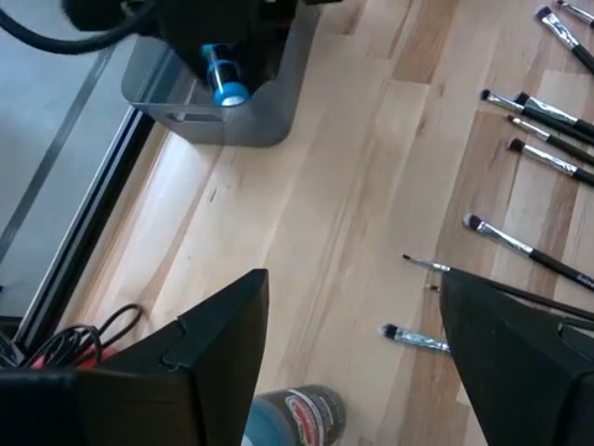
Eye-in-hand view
600 mm forward along the gripper axis — would that still leave it short of the blue-capped bottle at [223, 74]? Yes or no?
no
What is the lateral distance, with direction, from the gripper tips to the blue-capped bottle at [223, 74]?
89 mm to the left
According to the camera on the gripper, do we move up or down to point at the blue-capped bottle at [223, 74]?
up
